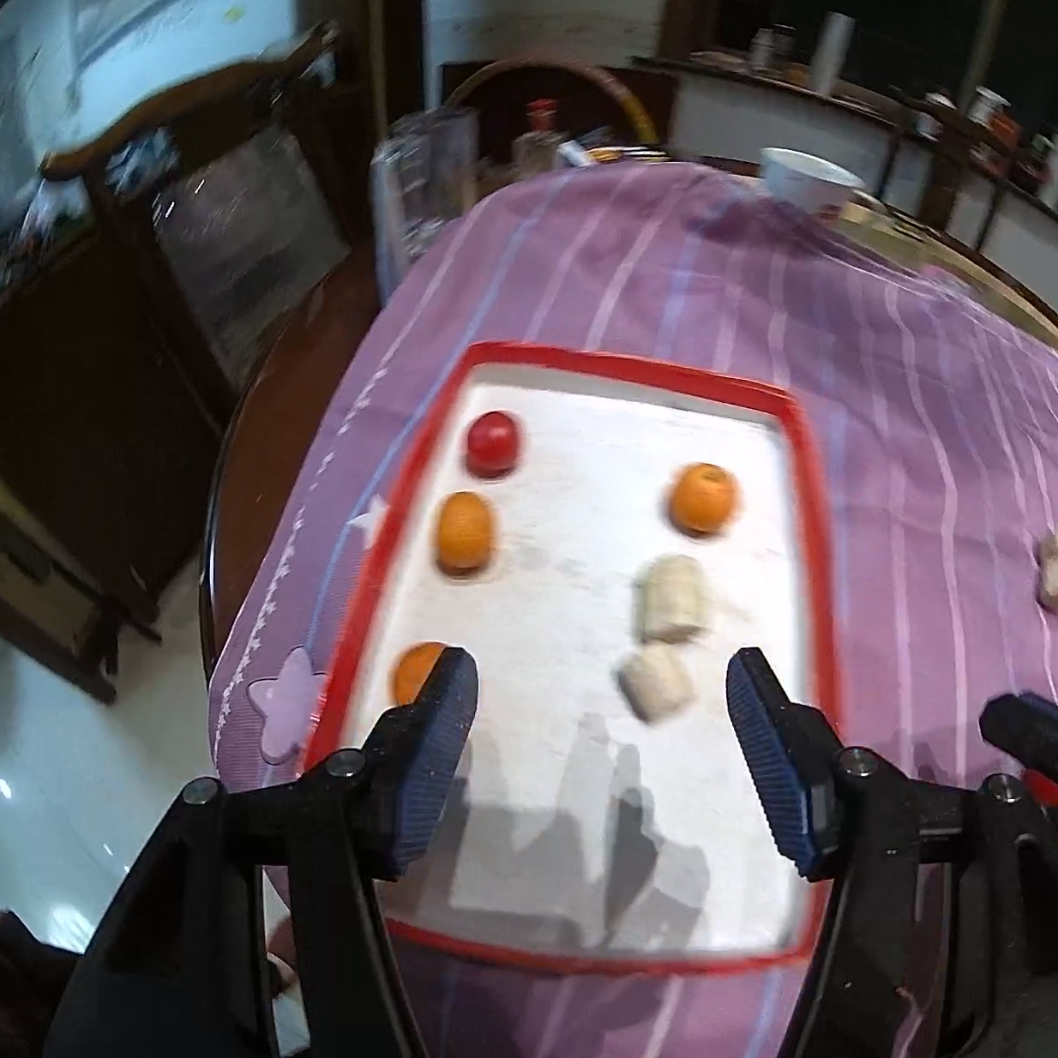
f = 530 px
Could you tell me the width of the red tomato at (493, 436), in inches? It's about 1.1 inches across.
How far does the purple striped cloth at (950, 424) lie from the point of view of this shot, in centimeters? 34.8 centimeters.
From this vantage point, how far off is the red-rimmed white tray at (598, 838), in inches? Approximately 7.2 inches.
